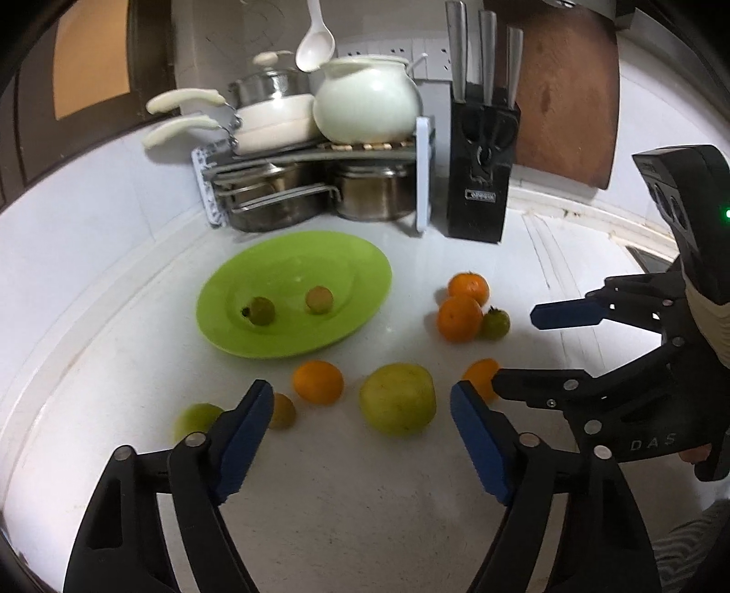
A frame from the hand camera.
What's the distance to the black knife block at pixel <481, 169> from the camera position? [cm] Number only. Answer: 31.2
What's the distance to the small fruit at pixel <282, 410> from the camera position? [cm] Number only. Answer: 18.1
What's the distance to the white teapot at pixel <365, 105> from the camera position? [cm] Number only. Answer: 27.8
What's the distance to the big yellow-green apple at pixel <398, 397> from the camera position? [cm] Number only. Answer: 15.7
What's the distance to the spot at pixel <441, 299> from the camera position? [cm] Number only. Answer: 28.6
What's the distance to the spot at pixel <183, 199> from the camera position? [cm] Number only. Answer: 41.6
